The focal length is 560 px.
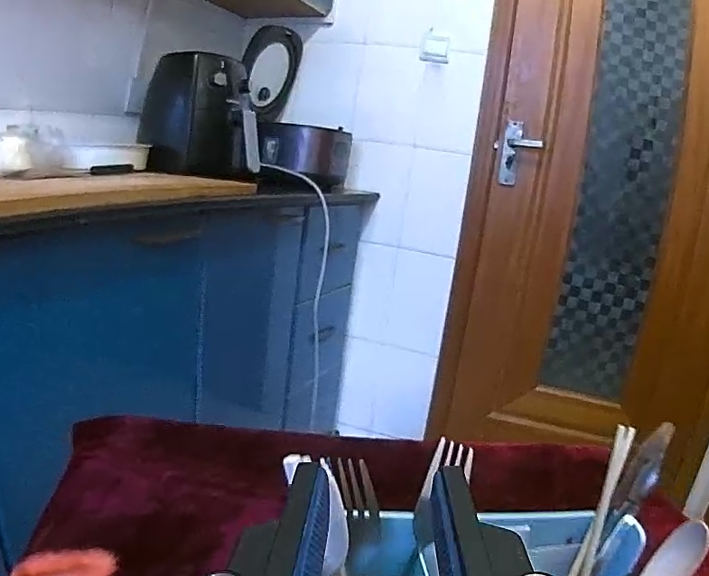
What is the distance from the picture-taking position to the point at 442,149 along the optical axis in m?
1.530

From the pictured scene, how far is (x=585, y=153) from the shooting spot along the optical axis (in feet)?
4.512

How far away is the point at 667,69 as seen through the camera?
1.261 m

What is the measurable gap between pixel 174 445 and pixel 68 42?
1.021 meters

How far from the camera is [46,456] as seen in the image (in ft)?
2.098

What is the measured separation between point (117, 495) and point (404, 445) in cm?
29.0

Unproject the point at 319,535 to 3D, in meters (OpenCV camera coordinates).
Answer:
(-0.007, 0.048, 0.101)

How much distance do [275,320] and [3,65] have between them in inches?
32.71

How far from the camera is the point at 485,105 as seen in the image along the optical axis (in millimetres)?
1445

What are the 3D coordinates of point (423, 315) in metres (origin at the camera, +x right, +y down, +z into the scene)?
(0.201, 0.080, 1.628)

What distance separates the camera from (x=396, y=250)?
1624mm

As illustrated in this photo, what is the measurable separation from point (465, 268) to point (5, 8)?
1.328 meters

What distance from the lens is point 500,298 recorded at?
4.956ft

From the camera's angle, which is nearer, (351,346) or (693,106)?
(693,106)

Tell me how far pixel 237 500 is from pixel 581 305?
125.7 centimetres

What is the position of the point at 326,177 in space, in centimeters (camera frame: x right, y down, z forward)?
(-7.5, -29.1, 145.0)

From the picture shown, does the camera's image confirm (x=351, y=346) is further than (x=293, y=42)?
Yes

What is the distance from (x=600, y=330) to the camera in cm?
144.0

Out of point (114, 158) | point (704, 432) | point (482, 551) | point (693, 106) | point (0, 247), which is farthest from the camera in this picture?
point (704, 432)

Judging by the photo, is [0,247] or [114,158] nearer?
[0,247]

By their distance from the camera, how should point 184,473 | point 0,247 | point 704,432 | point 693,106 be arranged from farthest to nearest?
point 704,432
point 693,106
point 0,247
point 184,473

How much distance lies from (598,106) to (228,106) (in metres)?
0.944

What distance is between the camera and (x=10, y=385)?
1.876 feet
